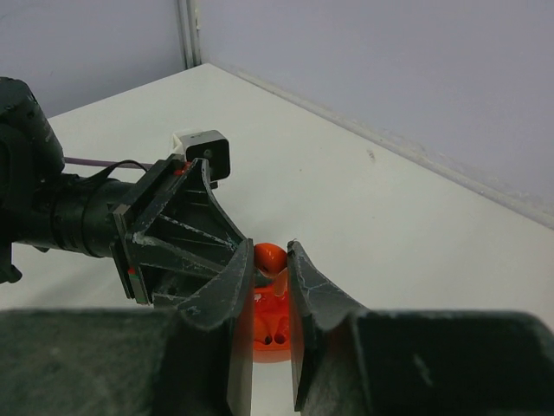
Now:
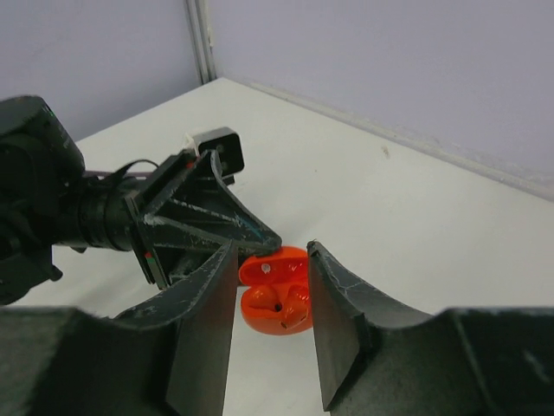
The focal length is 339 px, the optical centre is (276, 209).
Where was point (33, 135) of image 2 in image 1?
moved
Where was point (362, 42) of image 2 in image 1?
[356, 42]
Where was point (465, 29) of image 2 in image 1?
[461, 40]
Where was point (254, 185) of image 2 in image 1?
[236, 181]
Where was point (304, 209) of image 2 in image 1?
[287, 209]
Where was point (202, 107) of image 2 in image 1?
[185, 93]
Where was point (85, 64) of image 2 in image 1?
[59, 35]
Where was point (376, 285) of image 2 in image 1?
[356, 293]
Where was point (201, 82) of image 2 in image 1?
[185, 66]
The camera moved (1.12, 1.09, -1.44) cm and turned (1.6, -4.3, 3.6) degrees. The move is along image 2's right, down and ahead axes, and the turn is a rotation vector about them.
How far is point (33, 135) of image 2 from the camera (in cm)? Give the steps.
Same point in image 1: it moved, so can't triangulate
Depth by eye ~ 20.8 cm
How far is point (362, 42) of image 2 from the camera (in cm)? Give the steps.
Same point in image 1: (356, 42)
Lens distortion: small
Corrected for the turn = (356, 42) rotated by (-1.6, 4.3, -3.6) degrees = (372, 45)
Shift in x = 372 - 362 = 10 px
Pixels from centre = 372 - 276 = 96 px
Depth = (focal length * move right - pixels from centre * move ahead) / shift = (339 * 1.12 - 96 * (-1.44)) / 10 = (379.68 - (-138.24)) / 10 = 517.92 / 10 = 51.8 cm
